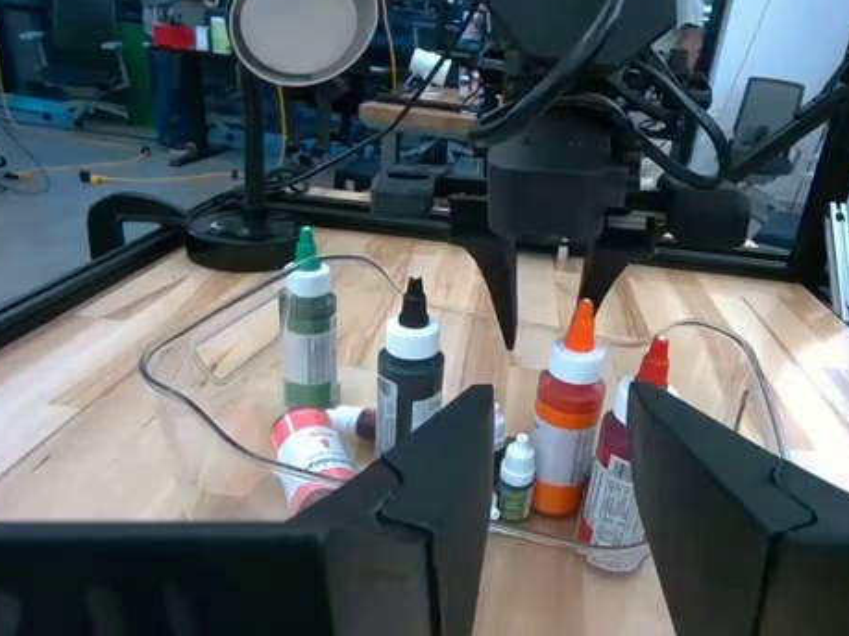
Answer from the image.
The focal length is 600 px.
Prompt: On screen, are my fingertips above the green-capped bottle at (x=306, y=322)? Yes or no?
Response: No.

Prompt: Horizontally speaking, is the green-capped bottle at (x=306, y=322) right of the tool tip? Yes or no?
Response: No.

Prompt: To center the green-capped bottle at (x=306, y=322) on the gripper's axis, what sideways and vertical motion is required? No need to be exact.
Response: Left: 5 in, down: 3 in.

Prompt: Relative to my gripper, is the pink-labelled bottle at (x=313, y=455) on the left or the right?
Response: Left.

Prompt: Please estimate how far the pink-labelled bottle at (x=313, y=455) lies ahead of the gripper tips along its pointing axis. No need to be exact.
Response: Around 6 in.

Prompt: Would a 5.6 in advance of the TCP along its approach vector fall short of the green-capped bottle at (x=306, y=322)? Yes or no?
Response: Yes.

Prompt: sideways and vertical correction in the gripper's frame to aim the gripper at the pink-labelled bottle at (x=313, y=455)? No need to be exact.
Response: Left: 4 in, down: 5 in.

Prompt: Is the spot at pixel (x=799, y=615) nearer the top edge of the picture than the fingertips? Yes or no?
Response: No.

